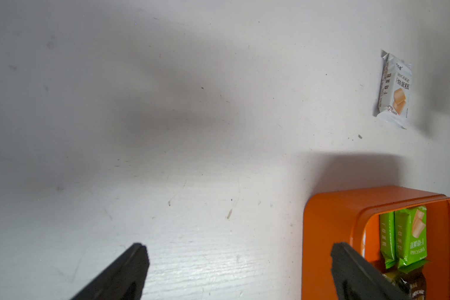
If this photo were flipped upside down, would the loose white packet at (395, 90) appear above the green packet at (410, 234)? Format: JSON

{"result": "no"}

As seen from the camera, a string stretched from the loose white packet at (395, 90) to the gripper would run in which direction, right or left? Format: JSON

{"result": "left"}

